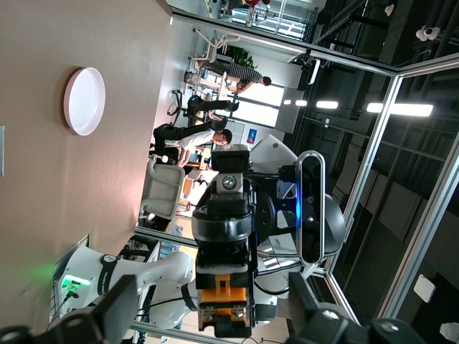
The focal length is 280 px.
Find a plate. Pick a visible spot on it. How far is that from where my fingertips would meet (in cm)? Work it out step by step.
Where the fingertips would meet: pixel (214, 280), depth ≈ 16.4 cm
Plate: pixel (84, 91), depth ≈ 74.2 cm
Ahead = object depth - fingertip depth = 74.2 - 16.4 = 57.8 cm
Right of the fingertips ≈ -38.4 cm
Down from the fingertips ≈ -28.8 cm
Distance = sqrt(ahead^2 + right^2 + down^2) = sqrt(57.8^2 + (-38.4)^2 + (-28.8)^2) = 75.1 cm
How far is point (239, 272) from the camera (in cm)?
24.4
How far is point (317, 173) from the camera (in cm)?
27.9
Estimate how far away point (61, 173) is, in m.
0.750
